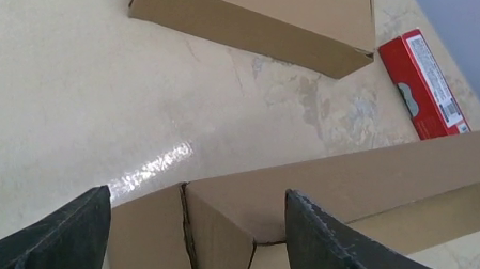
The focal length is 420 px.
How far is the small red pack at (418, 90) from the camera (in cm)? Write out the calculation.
Actual size ≈ 5.4 cm
Edge pixels: (404, 98), (444, 78)
Size in the image = √((444 − 404)² + (98 − 78)²) = 45 px
Distance = focal length × actual size ÷ size in the image = 420 × 5.4 ÷ 45 = 50.4 cm
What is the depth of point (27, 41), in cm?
35.9
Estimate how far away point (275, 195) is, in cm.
18.7
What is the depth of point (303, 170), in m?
0.221
